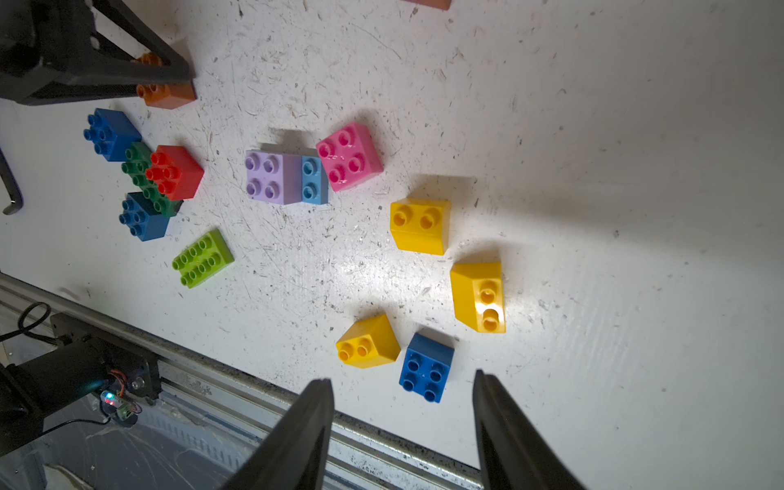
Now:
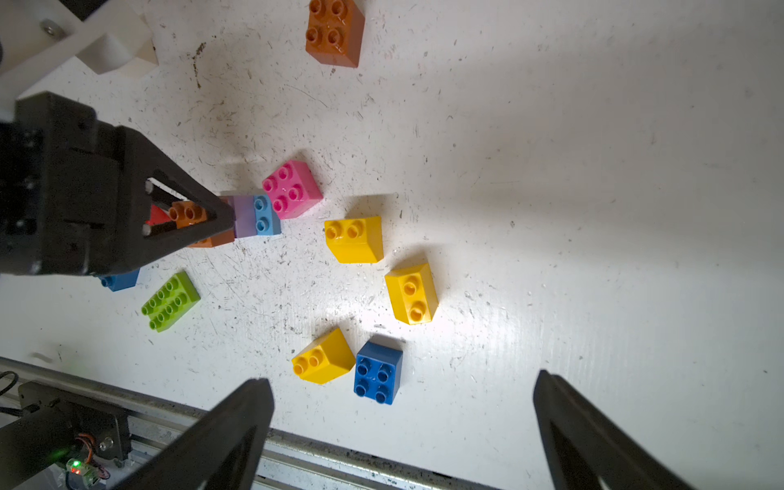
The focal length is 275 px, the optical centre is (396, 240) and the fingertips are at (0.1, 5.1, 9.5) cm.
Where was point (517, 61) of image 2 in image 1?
[672, 24]
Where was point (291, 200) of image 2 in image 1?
[350, 171]
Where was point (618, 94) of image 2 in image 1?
out of view
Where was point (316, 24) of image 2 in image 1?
out of view
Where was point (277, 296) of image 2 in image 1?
[319, 270]
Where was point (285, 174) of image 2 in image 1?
[346, 140]
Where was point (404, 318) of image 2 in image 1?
[470, 322]
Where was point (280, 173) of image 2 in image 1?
[340, 138]
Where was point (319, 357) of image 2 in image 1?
[368, 347]
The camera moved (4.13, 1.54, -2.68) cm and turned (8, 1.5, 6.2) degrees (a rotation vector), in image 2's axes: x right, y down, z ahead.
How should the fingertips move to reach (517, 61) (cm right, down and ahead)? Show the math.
Match in image 1: (672, 24)
Lens distortion: small
Without the rotation = (672, 24) rotated by (-8, -1.5, -6.2) degrees = (613, 60)
Shift in x = 613 - 517 = 96 px
Pixels from centre = 613 - 396 = 217 px
Depth = (focal length × move right - pixels from centre × move ahead) / shift = (275 × 4.13 - 217 × (-2.68)) / 96 = (1135.75 - (-581.56)) / 96 = 1717.31 / 96 = 17.9 cm
Right of the camera ≈ 7.9 cm
Down from the camera ≈ -10.9 cm
Offset = (right, down, depth) - fingertips = (7.9, -10.9, 17.9) - (0.1, 5.1, 9.5) = (7.8, -16.0, 8.4) cm
Between the fingers? no
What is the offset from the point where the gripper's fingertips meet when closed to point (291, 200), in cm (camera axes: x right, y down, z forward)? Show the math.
Match in image 1: (350, 171)
Lens distortion: small
Without the rotation = (350, 171) rotated by (-8, -1.5, -6.2) degrees = (339, 216)
Shift in x = 339 - 291 = 48 px
Pixels from centre = 339 - 396 = -57 px
Depth = (focal length × move right - pixels from centre × move ahead) / shift = (275 × 4.13 - (-57) × (-2.68)) / 48 = (1135.75 - 152.76) / 48 = 982.99 / 48 = 20.5 cm
Right of the camera ≈ -7.9 cm
Down from the camera ≈ -2.8 cm
Offset = (right, down, depth) - fingertips = (-7.9, -2.8, 20.5) - (0.1, 5.1, 9.5) = (-8.0, -7.9, 11.0) cm
Between the fingers? no
